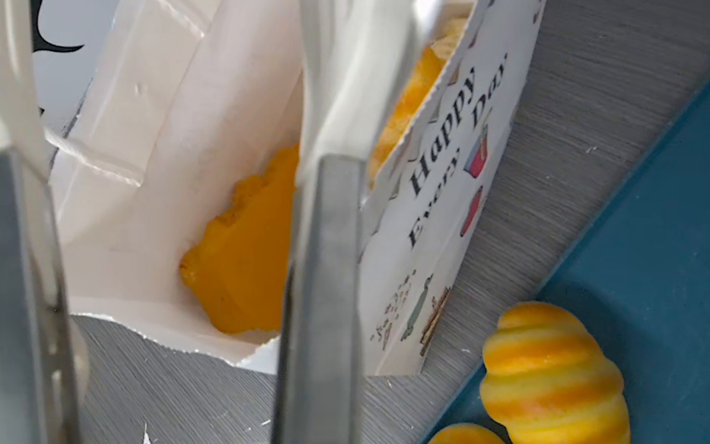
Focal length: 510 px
In this image, the depth of the spot at pixel [237, 154] is roughly 30.9 centimetres.
The distance from the spot at pixel [237, 154] to the spot at pixel [476, 67] is 14.1 centimetres.
The range from the camera to the spot at pixel [254, 70] is 28.7 centimetres.
Along the camera's viewing axis, the spot at pixel [479, 306] is 40.4 centimetres out.
Measured from the camera, the spot at pixel [220, 75] is 26.3 centimetres away.
The spot at pixel [499, 256] is at a depth of 40.7 centimetres.
Looking through the camera, the spot at pixel [284, 336] is about 7.1 centimetres away.
The distance from the camera to the spot at pixel [476, 67] is 23.1 centimetres.
